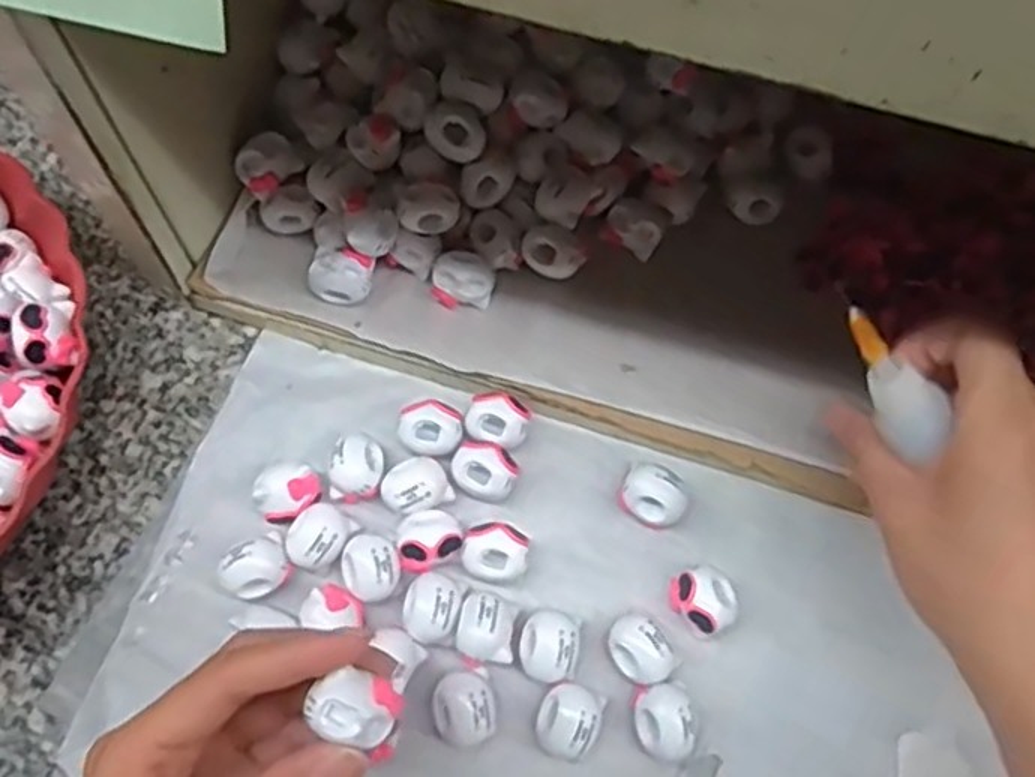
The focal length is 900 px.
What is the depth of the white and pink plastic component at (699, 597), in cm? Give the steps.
Edge pixels: (668, 601), (738, 601)
Physical size ≈ 2.6 cm
Apparent size = 738 - 668 = 70 px
Depth = focal length · physical size / apparent size = 900 · 2.6 / 70 = 33.4 cm
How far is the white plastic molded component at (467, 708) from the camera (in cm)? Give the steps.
Edge pixels: (463, 668), (463, 748)
Physical size ≈ 2.8 cm
Apparent size = 748 - 668 = 80 px
Depth = focal length · physical size / apparent size = 900 · 2.8 / 80 = 31.5 cm
